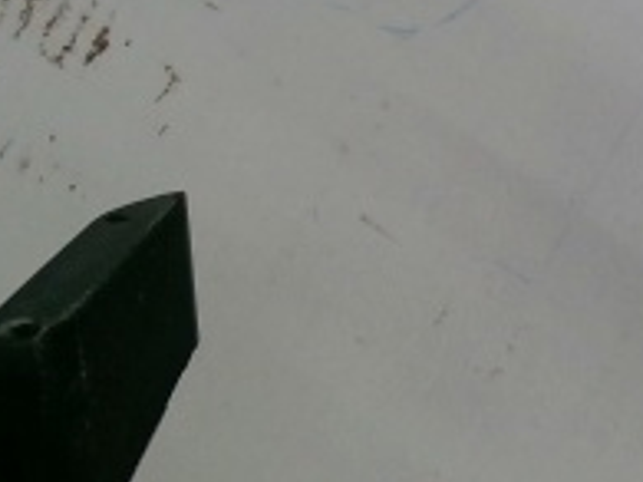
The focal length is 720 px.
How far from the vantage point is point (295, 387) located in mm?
263

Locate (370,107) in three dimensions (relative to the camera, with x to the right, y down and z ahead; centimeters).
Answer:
(1.9, -5.0, 26.3)

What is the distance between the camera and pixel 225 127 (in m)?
0.272

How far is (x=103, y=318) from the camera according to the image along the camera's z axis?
7.8 centimetres

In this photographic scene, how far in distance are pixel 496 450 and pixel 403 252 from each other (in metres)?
0.076

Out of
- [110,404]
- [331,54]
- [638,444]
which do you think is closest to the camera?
[110,404]

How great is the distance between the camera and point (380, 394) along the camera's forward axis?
25.7cm

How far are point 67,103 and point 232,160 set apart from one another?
70 mm

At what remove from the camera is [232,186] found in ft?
0.888

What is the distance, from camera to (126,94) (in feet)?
0.919

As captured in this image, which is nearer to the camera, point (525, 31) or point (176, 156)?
point (525, 31)

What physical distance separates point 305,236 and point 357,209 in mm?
22

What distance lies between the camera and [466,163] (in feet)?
0.837

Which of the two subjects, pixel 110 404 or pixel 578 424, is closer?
pixel 110 404

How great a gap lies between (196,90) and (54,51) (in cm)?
6.1

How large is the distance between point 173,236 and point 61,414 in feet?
0.104

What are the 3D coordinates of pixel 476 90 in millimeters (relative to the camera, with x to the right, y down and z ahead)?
(57, -55, 256)

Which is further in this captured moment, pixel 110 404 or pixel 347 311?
pixel 347 311

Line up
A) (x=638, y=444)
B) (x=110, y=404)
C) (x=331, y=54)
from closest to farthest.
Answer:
(x=110, y=404) < (x=638, y=444) < (x=331, y=54)

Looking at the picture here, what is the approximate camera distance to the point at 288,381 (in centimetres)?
26.4

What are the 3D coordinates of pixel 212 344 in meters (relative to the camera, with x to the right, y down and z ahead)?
(-0.039, 0.037, 0.269)

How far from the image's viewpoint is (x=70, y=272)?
3.16 inches

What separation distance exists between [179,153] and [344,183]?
6.4cm
